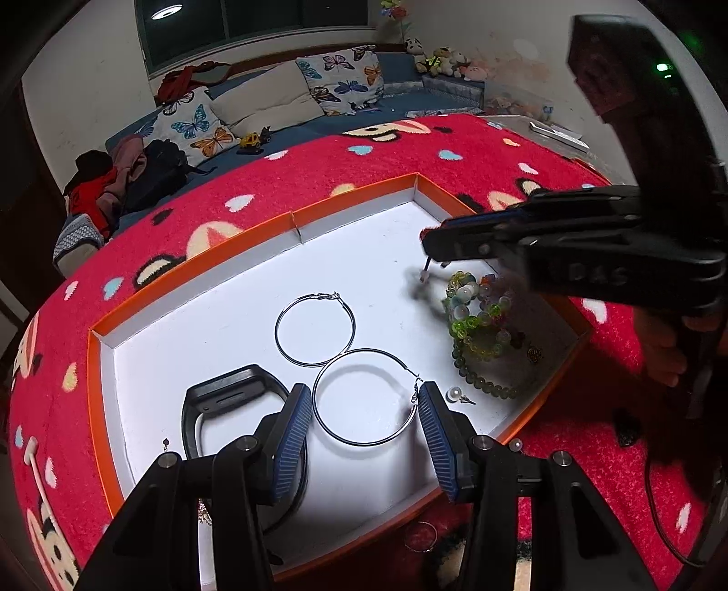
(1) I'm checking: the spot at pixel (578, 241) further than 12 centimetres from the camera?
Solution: no
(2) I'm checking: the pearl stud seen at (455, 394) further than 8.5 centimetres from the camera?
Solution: yes
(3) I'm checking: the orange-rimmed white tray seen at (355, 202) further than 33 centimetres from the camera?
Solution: no
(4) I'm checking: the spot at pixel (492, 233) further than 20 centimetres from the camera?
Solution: no
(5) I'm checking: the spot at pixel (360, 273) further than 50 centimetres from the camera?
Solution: no
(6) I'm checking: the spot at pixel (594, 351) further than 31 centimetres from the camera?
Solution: no
